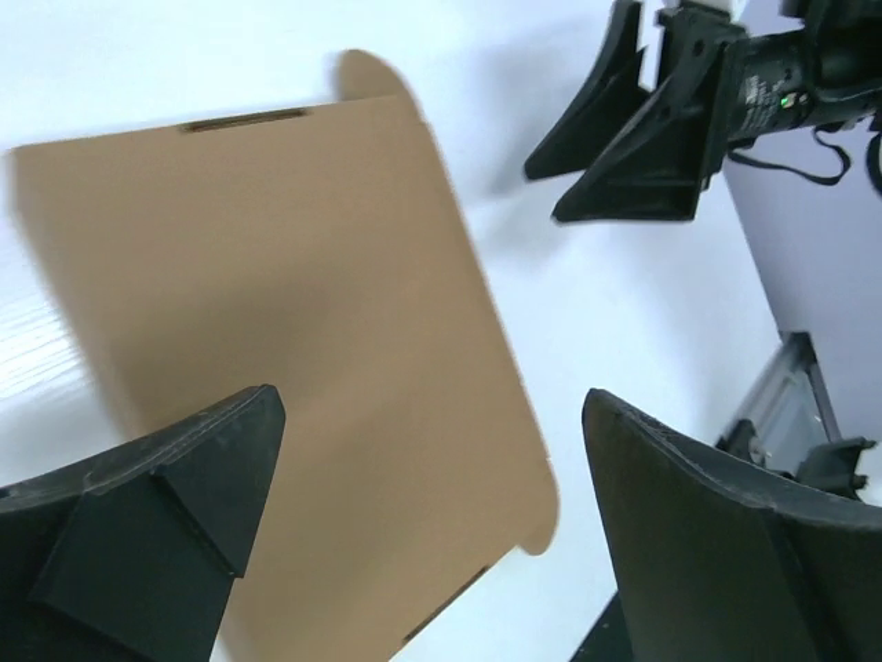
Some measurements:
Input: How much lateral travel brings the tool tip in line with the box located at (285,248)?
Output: Best guess: 2.8 inches left.
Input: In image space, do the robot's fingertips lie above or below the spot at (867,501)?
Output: The robot's fingertips appear above the spot at (867,501) in the 2D image.
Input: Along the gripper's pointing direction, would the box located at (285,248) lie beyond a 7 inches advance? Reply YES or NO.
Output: NO.
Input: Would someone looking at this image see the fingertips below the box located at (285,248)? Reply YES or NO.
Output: YES.
